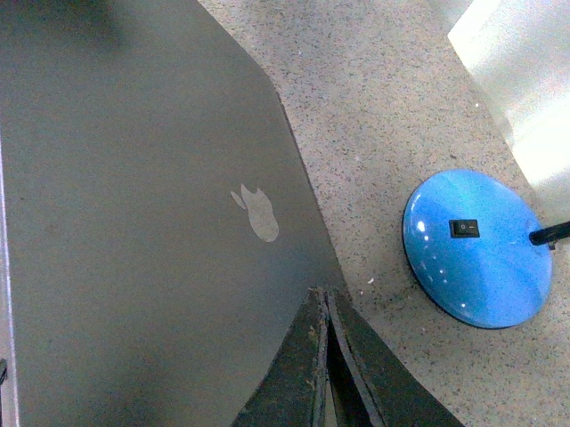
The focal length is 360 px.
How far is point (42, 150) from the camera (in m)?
0.093
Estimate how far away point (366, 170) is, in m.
0.313
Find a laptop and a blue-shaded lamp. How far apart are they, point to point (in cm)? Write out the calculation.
Laptop: at (166, 246), depth ≈ 12.0 cm
Blue-shaded lamp: at (477, 251), depth ≈ 27.6 cm
Difference in the image plane ≈ 19.2 cm
Depth difference = 27.6 − 12.0 = 15.6 cm
Total distance = √(difference in the image plane² + depth difference²) = √(19.2² + 15.6²) = 24.7 cm
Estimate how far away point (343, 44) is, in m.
0.368
